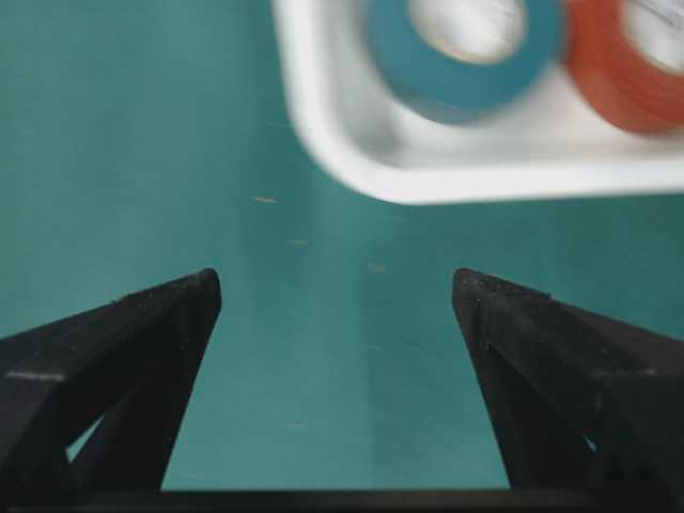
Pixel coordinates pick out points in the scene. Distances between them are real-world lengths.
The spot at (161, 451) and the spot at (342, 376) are 0.119 metres apart.
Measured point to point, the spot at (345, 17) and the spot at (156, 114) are 0.078 metres apart.
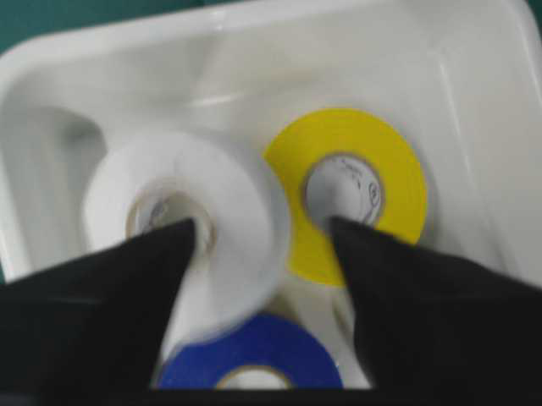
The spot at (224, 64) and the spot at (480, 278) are 0.158 metres apart.
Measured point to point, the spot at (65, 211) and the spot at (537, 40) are 0.199 metres apart.
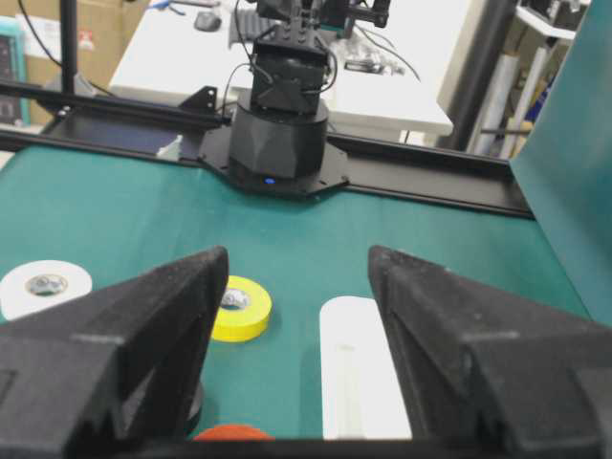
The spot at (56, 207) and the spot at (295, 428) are 0.388 metres apart.
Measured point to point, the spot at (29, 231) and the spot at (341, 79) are 0.864 metres apart.
